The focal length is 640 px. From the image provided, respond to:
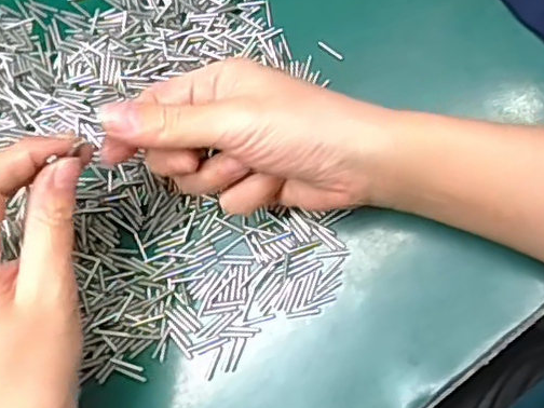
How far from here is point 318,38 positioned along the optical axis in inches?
14.52

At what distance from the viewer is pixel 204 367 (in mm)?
350

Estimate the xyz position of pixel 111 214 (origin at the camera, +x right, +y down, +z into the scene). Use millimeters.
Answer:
(-86, 4, 370)

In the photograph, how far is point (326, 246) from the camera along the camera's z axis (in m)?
0.349

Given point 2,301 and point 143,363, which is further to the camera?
point 143,363

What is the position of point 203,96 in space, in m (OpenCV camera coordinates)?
(-0.031, -0.050, 0.299)

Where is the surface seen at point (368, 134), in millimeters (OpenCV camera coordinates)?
(43, -31, 278)

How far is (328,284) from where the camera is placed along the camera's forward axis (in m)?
0.347

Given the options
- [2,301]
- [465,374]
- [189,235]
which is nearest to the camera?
[2,301]

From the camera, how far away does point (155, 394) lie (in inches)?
13.91

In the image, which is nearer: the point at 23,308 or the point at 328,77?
the point at 23,308

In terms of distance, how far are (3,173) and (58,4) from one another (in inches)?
6.89

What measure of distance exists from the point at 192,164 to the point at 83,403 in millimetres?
147

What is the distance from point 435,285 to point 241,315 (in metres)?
0.103

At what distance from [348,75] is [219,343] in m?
0.162

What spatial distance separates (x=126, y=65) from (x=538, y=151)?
9.15 inches

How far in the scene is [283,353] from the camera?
34.5cm

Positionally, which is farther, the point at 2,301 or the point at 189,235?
the point at 189,235

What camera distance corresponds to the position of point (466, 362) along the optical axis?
1.069ft

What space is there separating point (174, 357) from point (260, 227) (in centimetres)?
7.9

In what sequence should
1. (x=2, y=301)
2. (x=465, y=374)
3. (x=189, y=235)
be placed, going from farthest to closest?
(x=189, y=235), (x=465, y=374), (x=2, y=301)

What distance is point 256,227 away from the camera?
1.168 feet

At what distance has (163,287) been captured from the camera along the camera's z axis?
0.359m
